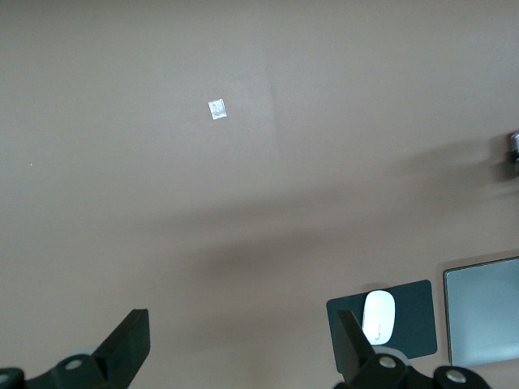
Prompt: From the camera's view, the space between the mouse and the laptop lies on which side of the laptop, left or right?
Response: Left.

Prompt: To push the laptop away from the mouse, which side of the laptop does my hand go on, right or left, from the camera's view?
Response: Left.

